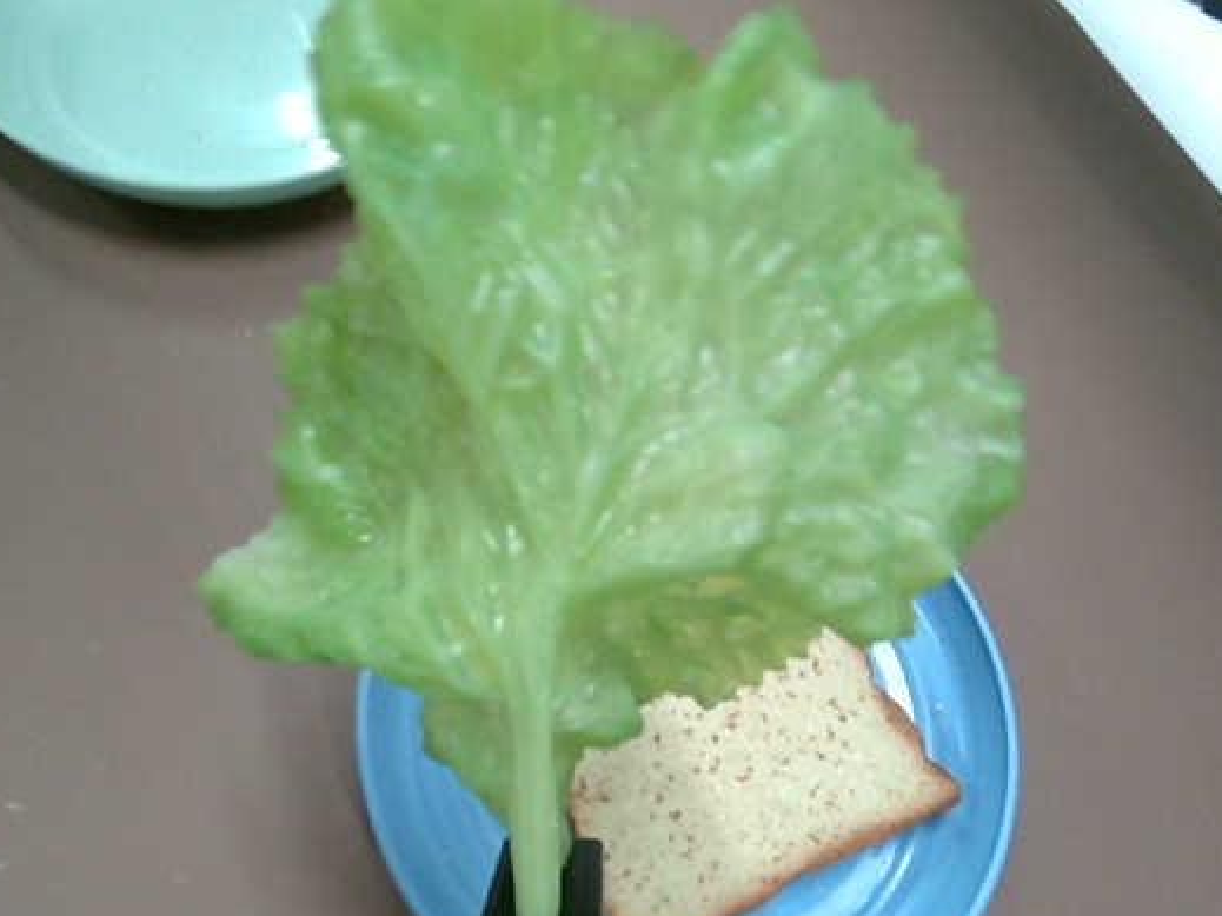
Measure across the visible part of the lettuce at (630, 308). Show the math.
Physical size ≈ 10.9 cm
Opposite edges: (268, 656), (863, 86)
Size in pixels = √((863 − 268)² + (656 − 86)²) = 824 px
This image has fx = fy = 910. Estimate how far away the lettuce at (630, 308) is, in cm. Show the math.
Distance = focal length × physical size ÷ size in pixels = 910 × 10.9 ÷ 824 = 12.0 cm
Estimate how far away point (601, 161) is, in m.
0.110
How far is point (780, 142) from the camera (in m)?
0.110
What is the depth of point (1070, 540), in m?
0.345
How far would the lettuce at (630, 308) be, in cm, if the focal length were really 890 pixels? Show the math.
Distance = focal length × physical size ÷ size in pixels = 890 × 10.9 ÷ 824 = 11.8 cm
